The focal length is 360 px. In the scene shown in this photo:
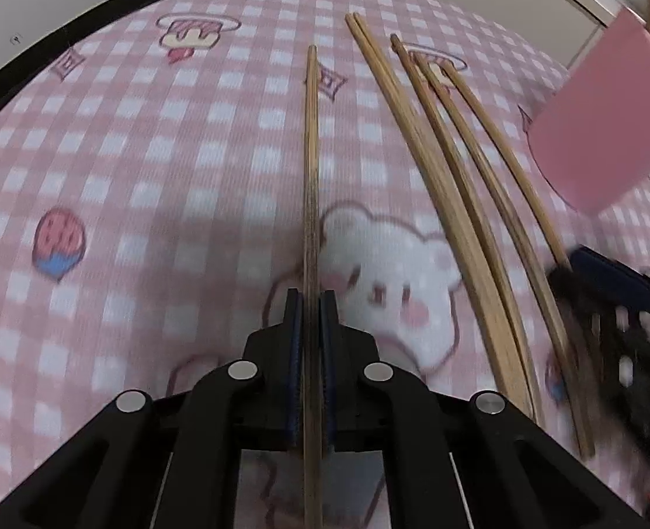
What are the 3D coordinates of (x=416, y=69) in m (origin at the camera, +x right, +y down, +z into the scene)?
(0.056, -0.115, 0.189)

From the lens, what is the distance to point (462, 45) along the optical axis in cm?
21.6

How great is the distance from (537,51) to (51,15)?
148.5 centimetres

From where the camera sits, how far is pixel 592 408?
0.14 m

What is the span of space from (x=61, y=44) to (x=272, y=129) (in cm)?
145.2

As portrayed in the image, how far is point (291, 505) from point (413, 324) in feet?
0.27

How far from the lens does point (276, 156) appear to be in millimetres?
150

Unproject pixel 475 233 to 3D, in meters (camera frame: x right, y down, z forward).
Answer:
(0.069, -0.013, 0.156)

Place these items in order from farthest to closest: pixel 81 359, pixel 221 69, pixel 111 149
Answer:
1. pixel 221 69
2. pixel 111 149
3. pixel 81 359

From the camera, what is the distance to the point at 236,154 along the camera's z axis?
146mm

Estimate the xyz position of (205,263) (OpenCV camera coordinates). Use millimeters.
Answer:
(-44, 0, 128)

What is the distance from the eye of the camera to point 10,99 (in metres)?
0.83

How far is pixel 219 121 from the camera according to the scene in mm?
151

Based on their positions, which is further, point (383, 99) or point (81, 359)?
point (383, 99)

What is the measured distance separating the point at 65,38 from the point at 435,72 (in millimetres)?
1470

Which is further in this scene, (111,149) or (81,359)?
(111,149)

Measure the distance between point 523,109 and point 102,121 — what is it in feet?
0.83

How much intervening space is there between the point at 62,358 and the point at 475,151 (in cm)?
21.0

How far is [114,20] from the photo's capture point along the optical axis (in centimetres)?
104.2

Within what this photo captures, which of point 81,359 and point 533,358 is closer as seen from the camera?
point 81,359

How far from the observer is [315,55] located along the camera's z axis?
177mm

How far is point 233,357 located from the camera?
11.9cm

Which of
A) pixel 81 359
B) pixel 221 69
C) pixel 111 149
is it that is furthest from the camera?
pixel 221 69
